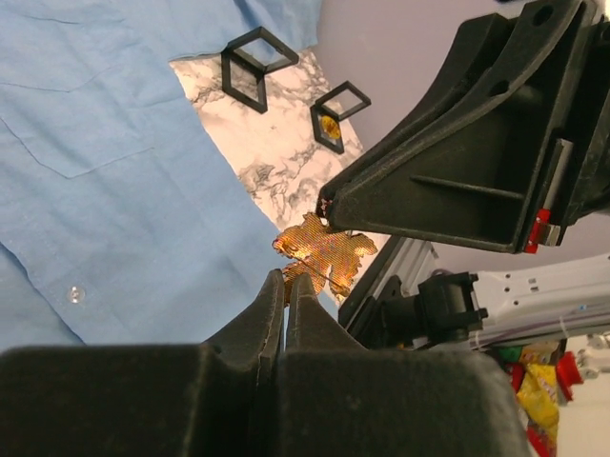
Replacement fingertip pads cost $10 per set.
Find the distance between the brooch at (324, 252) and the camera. 0.152 meters
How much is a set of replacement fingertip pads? A set costs $10.
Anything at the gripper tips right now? Yes, a shiny gold, irregularly shaped ornament is at the tips.
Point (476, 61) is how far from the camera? 0.162 meters
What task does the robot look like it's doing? It seems to be handling a gold ornament over a blue shirt, maybe to place it or pass it between grippers.
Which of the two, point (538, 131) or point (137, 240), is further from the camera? point (137, 240)
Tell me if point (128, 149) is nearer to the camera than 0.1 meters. nope
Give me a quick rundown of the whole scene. A light blue shirt is spread over a white marble-patterned surface, with two open black square frames beside it. Black gripper fingers come in from the bottom, and another black gripper reaches in from the right, with a shiny gold ornament between them. Some colorful packaging is visible at the lower right.
